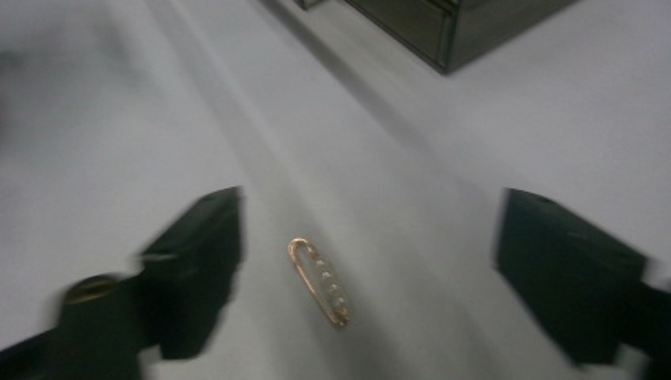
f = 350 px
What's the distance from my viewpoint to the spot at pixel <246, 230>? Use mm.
152 millimeters
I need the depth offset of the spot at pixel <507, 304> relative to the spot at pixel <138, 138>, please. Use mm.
-63 millimeters
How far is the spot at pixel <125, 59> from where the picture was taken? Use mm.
226 millimeters
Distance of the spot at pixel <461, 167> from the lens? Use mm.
156 millimeters
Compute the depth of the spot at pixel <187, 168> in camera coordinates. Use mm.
173 millimeters
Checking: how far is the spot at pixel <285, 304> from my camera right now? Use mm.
134 millimeters
